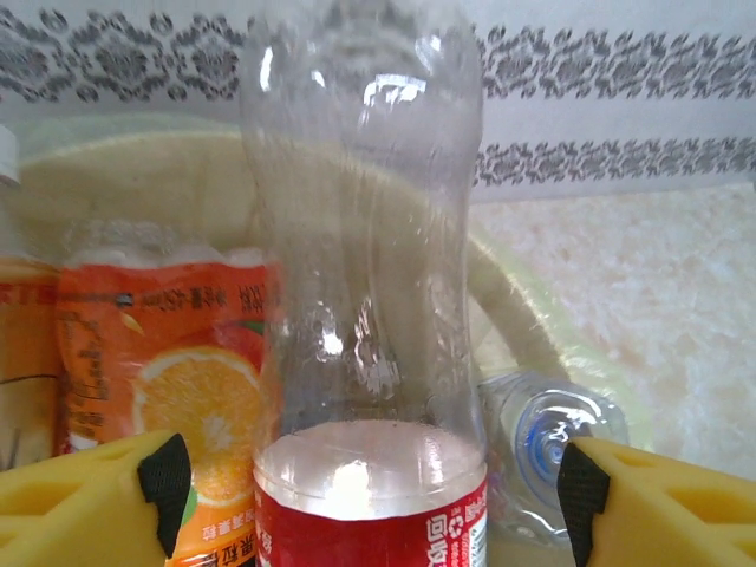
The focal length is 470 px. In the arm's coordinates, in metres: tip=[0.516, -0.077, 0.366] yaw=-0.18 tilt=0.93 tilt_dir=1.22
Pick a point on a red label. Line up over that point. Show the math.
Red label: at (354, 535)
Going straight down, the gripper lands at: (360, 463)
Gap right in the image ~ -0.001 m
Gap up in the image ~ -0.014 m
Image right, in the arm's axes = (cos(yaw), sin(yaw)) = (cos(-0.18), sin(-0.18)) = (0.984, -0.179)
Image up, in the arm's axes = (-sin(yaw), cos(yaw)) = (0.179, 0.984)
Move = gap right * image right + gap up * image up = -0.001 * (0.984, -0.179) + (-0.014) * (0.179, 0.984) = (-0.003, -0.014) m
New position = tip + move = (0.516, -0.077) + (-0.003, -0.014) = (0.513, -0.091) m
Length of the move = sqrt((-0.003)**2 + (-0.014)**2) = 0.014 m
Lined up before moving (within 0.02 m)? 0.014 < 0.02, so yes
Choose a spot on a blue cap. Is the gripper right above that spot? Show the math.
Blue cap: at (538, 443)
Going straight down, the gripper lands at: (360, 463)
Gap right in the image ~ 0.055 m
Gap up in the image ~ 0.009 m
Image right, in the arm's axes = (cos(yaw), sin(yaw)) = (cos(-0.18), sin(-0.18)) = (0.984, -0.179)
Image up, in the arm's axes = (-sin(yaw), cos(yaw)) = (0.179, 0.984)
Move = gap right * image right + gap up * image up = 0.055 * (0.984, -0.179) + 0.009 * (0.179, 0.984) = (0.056, -0.001) m
New position = tip + move = (0.516, -0.077) + (0.056, -0.001) = (0.572, -0.078) m
Length of the move = sqrt(0.056**2 + (-0.001)**2) = 0.056 m
Lined up (within 0.02 m)? 0.056 >= 0.02, so no
